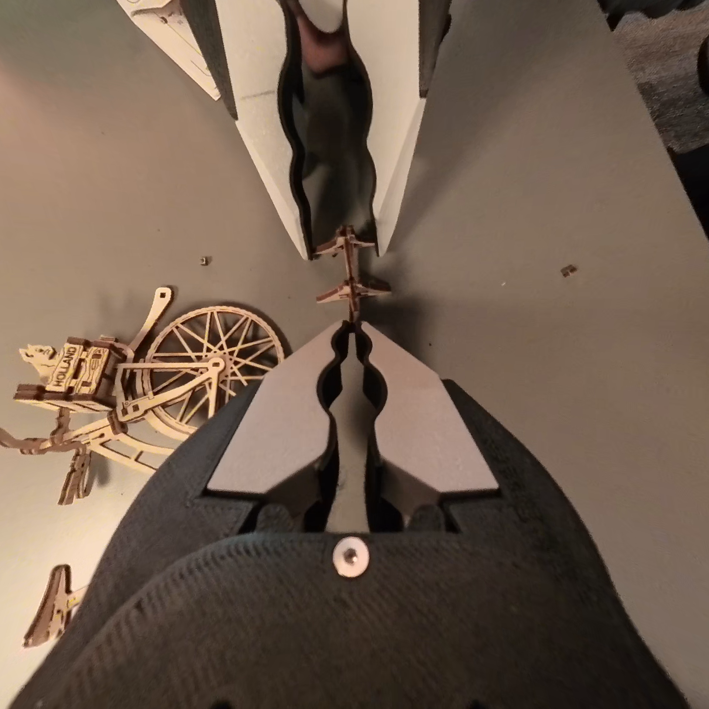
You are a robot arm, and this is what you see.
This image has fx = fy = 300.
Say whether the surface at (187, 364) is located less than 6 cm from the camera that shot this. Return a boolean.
false
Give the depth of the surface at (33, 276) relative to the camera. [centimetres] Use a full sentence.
The depth of the surface at (33, 276) is 17 cm.
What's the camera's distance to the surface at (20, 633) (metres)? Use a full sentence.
Seen from the camera, the surface at (20, 633) lies at a depth of 0.15 m.
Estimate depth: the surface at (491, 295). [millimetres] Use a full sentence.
Measured from the camera, the surface at (491, 295) is 158 mm away.
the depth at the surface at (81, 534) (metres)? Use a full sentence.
The z-distance from the camera to the surface at (81, 534) is 0.15 m.
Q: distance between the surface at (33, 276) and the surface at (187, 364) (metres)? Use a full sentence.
The real-world distance between the surface at (33, 276) and the surface at (187, 364) is approximately 0.12 m.
